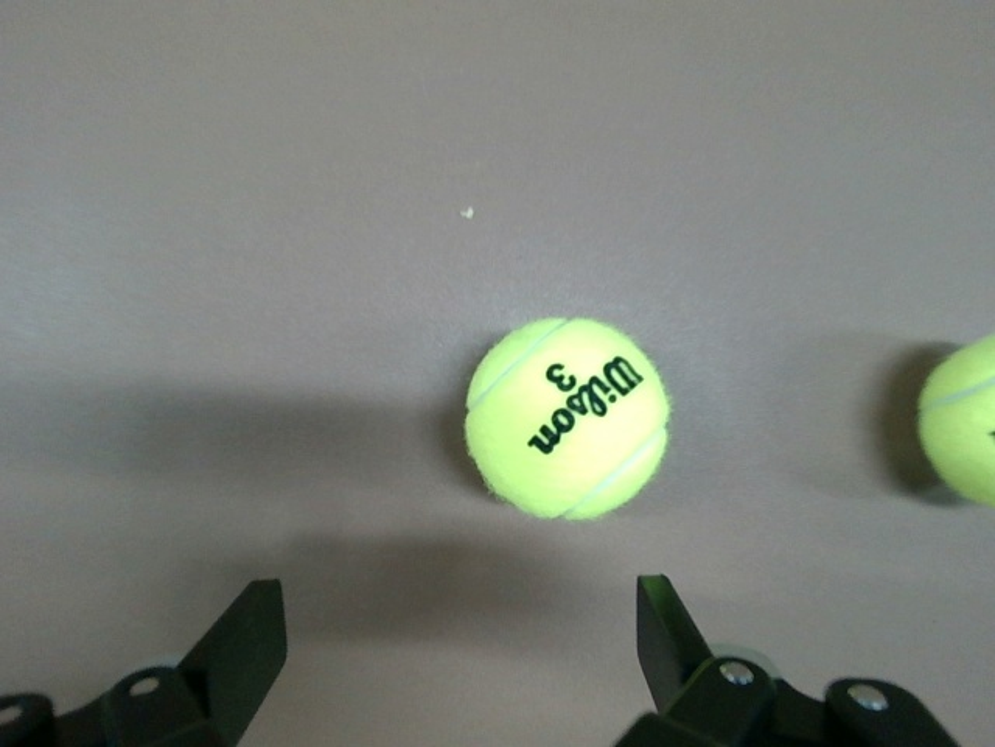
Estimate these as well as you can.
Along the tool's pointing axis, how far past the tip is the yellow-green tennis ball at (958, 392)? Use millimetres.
56 mm

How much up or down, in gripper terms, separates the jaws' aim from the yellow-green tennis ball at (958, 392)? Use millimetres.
up by 47 mm

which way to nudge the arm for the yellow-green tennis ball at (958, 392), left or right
right

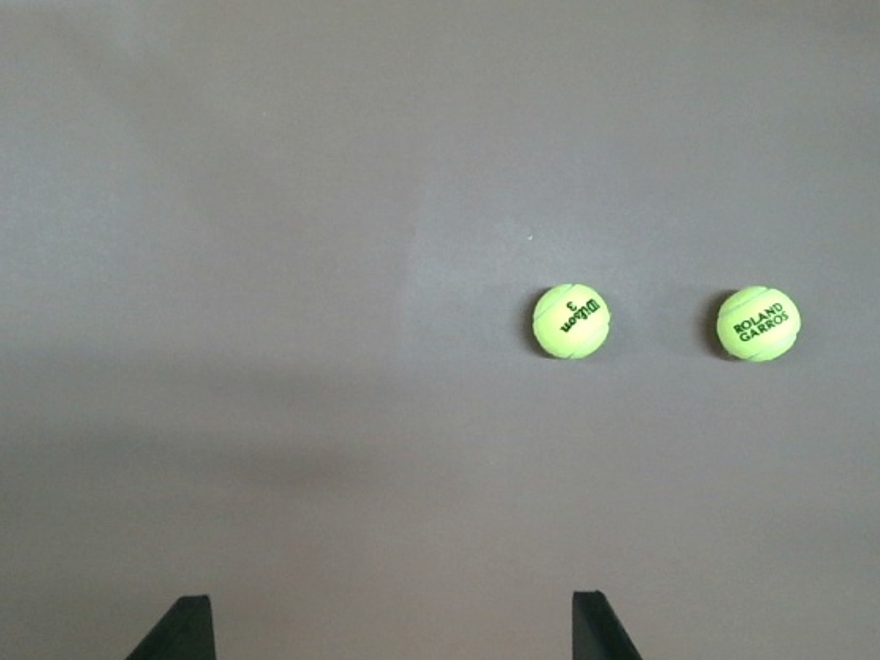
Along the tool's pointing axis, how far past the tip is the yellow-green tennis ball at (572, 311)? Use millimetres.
396 mm

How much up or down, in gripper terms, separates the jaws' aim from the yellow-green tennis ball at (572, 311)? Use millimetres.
up by 77 mm

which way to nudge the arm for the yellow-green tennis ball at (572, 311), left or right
right

